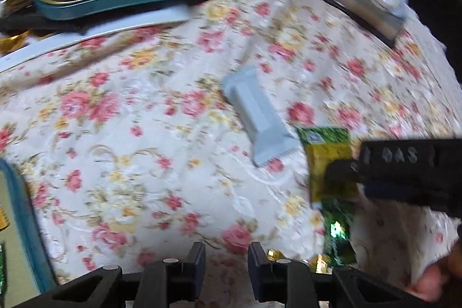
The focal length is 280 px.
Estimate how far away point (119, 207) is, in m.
0.195
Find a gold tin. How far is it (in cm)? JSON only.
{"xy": [15, 198], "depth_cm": 15.6}
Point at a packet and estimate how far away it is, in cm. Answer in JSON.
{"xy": [327, 159], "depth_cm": 21.8}
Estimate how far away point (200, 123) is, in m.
0.216
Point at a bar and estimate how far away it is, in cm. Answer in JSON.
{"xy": [259, 116], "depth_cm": 20.4}
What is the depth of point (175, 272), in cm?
10.1
